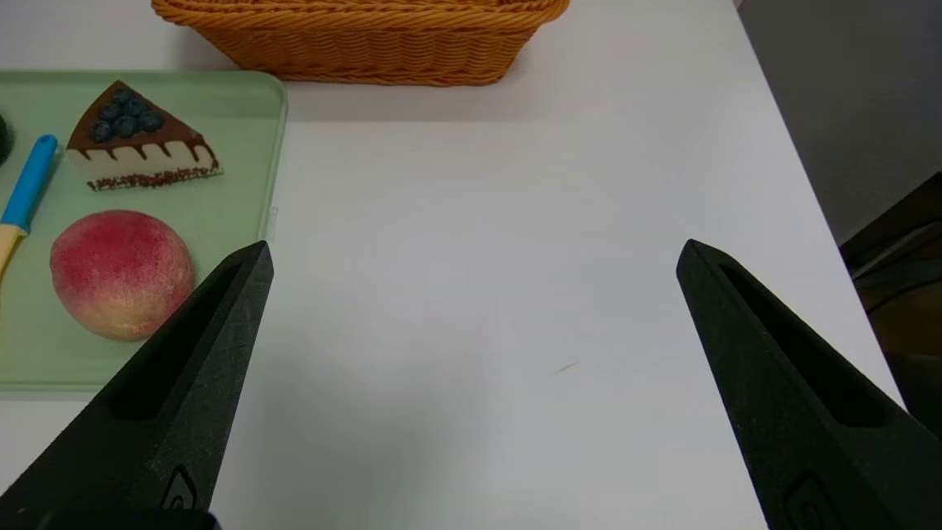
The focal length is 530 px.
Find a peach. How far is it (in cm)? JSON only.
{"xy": [122, 266], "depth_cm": 28.5}
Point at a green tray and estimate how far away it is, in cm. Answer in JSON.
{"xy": [42, 354], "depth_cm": 32.8}
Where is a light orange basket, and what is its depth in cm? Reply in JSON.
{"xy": [439, 34], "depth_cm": 37.2}
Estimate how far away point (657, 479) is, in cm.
29.6
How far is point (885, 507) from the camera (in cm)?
6.1
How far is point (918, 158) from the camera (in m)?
0.710
